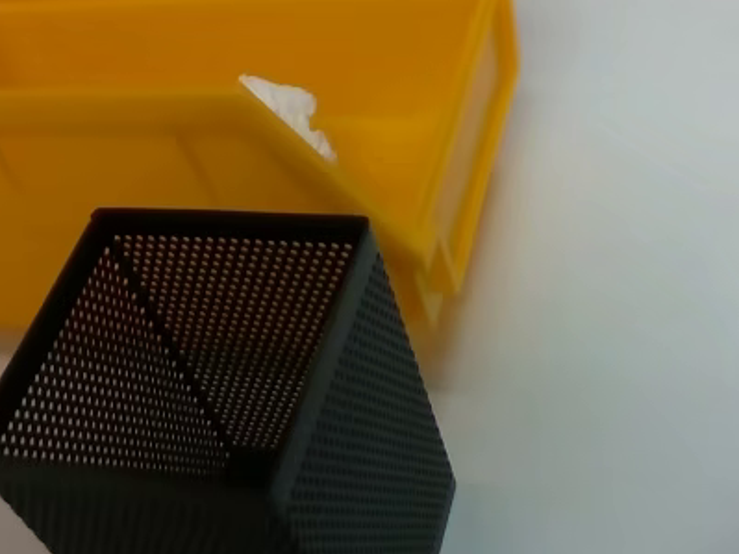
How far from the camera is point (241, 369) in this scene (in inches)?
12.01

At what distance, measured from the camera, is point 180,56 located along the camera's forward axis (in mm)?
438

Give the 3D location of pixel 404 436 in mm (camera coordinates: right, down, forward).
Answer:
(9, 39, 276)

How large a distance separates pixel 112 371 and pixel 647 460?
148mm

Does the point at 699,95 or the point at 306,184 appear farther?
the point at 699,95

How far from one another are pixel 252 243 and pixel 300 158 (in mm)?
34

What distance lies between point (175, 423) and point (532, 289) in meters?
0.127

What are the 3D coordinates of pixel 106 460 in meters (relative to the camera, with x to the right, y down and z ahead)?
(-0.065, 0.045, 0.276)

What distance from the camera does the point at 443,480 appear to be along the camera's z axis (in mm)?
310

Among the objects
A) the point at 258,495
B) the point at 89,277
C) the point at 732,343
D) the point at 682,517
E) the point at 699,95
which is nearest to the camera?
the point at 258,495

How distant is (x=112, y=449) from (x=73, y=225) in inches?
3.50

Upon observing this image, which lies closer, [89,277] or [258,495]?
[258,495]

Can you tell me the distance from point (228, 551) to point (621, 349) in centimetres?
15.8

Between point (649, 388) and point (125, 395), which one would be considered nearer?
point (125, 395)

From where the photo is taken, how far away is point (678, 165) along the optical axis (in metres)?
0.389

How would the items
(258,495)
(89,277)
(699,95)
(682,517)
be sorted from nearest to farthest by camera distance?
(258,495) → (89,277) → (682,517) → (699,95)

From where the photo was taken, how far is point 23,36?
45.0 centimetres

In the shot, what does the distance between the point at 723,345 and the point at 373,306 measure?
0.135 m

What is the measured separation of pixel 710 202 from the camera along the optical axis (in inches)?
14.74

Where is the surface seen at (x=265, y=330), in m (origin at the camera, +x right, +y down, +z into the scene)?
(-0.027, 0.014, 0.288)

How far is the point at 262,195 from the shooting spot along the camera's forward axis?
0.306m

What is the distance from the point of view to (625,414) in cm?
32.6

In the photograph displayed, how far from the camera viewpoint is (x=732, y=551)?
0.954 feet
